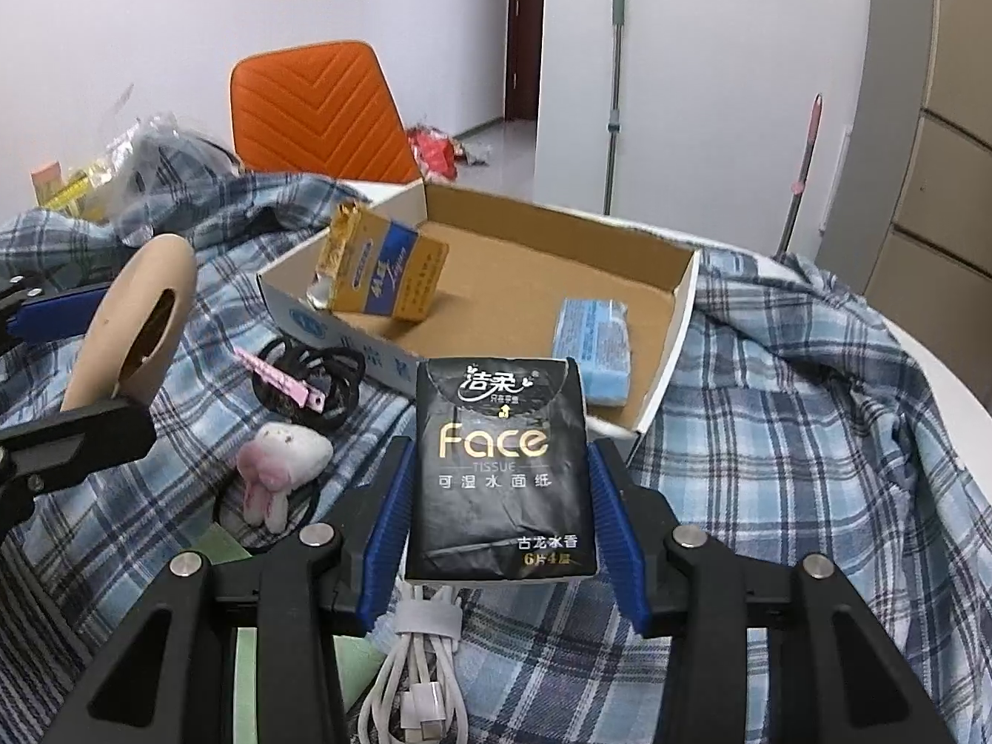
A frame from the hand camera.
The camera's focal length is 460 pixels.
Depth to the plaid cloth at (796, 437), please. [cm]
21.9 cm
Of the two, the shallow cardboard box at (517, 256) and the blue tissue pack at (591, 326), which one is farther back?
the shallow cardboard box
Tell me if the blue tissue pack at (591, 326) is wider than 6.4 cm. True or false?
false
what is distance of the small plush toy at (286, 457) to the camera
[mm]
175 mm
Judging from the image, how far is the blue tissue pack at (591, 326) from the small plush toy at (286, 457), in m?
0.172 m
